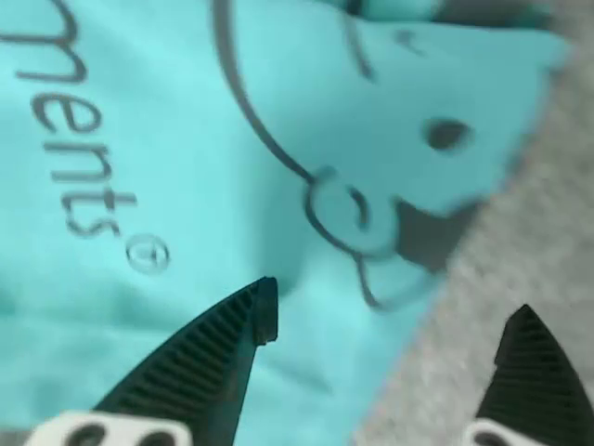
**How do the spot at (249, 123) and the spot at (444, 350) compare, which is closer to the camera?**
The spot at (249, 123).

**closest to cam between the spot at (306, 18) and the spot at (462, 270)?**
The spot at (306, 18).

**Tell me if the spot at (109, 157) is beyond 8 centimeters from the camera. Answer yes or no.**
Yes.

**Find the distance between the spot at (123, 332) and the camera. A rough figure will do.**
About 15 centimeters.

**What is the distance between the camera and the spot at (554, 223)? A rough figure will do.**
About 13 centimeters.

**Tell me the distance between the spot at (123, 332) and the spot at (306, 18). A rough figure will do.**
About 12 centimeters.

